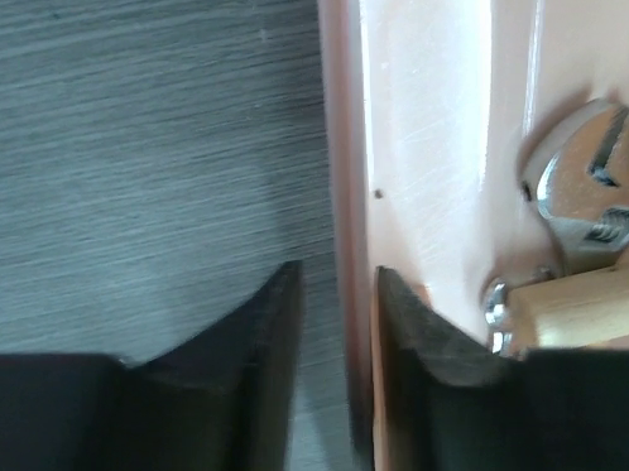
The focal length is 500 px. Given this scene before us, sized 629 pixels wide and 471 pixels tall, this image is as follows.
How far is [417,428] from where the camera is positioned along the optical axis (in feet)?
0.21

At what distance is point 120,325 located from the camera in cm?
21.7

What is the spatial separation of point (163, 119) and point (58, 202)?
5.1 cm

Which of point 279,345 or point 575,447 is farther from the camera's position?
point 279,345

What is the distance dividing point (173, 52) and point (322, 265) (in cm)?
10.2

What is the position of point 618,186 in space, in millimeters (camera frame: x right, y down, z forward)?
(126, -20, 196)

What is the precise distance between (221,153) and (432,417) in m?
0.14

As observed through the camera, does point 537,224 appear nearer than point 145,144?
No

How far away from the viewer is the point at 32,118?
0.17m

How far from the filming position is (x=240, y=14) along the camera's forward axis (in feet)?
0.52

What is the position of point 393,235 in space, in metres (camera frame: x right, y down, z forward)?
(0.033, 0.000, 0.204)

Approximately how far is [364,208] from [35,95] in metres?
0.12

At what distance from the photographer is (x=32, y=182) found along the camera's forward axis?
180 mm

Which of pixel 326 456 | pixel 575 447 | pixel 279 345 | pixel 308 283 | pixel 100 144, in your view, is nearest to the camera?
pixel 575 447

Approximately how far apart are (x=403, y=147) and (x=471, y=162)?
2.9 centimetres

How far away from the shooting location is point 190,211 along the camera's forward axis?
0.19m

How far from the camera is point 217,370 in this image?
72mm

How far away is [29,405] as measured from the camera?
0.114ft

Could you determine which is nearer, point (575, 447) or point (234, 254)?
point (575, 447)

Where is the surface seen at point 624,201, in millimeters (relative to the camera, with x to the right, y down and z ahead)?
(131, -14, 199)

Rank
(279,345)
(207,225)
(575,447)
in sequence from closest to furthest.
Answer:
(575,447) → (279,345) → (207,225)

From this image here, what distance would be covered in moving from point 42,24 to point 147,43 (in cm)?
3.1

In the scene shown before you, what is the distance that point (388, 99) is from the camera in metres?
0.17
